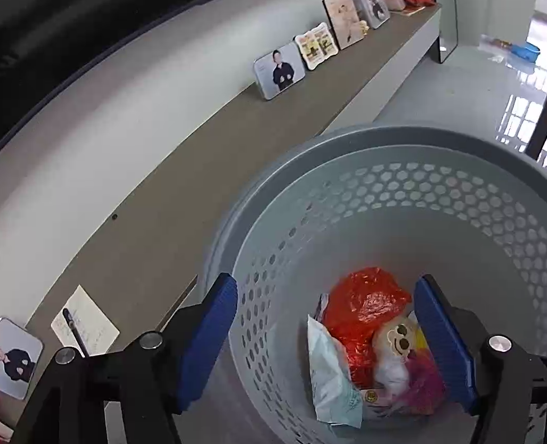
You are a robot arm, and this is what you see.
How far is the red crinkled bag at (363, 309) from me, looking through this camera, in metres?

The camera is 0.312 metres from the red crinkled bag at (363, 309).

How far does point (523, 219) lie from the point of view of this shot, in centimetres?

Its depth is about 19.4 centimetres.

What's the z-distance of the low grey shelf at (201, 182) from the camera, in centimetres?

The low grey shelf at (201, 182) sits about 69.6 centimetres away.

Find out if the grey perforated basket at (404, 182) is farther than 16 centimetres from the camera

Yes.

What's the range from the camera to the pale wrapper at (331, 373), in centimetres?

I'd say 25.8 centimetres.

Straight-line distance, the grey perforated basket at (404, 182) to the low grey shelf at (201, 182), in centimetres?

It's about 52.2 centimetres.

